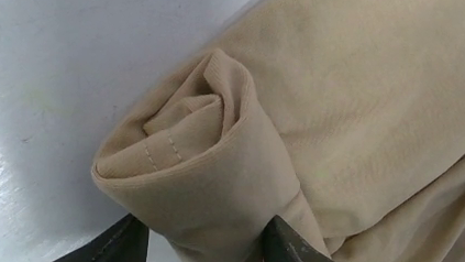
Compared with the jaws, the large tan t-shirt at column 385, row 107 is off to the right.
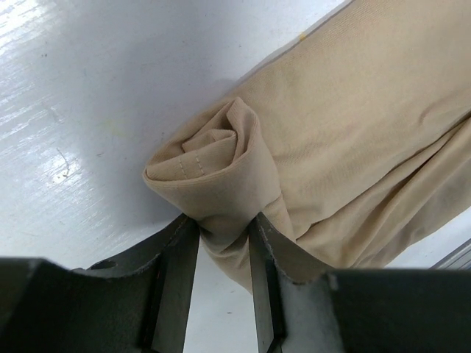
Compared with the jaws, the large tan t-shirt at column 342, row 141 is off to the right.
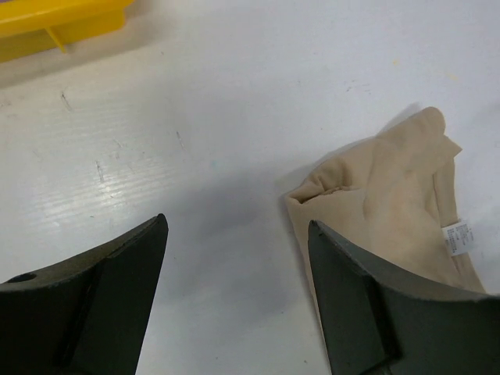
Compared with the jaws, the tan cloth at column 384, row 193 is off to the right.
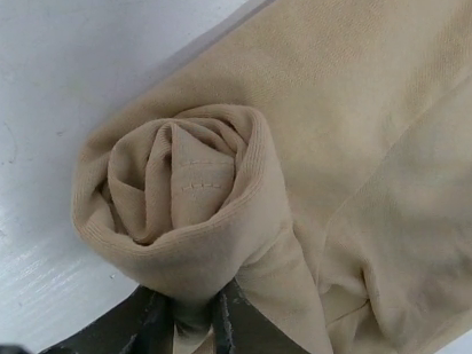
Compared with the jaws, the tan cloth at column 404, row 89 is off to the right.
